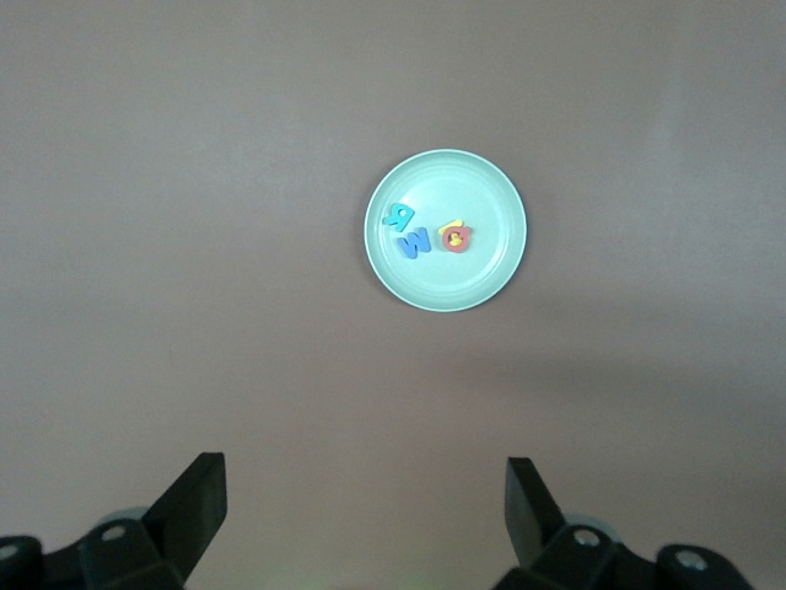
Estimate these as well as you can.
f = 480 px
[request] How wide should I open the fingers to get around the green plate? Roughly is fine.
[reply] Something like 20cm.
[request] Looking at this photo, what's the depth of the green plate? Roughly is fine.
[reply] 60cm, roughly.
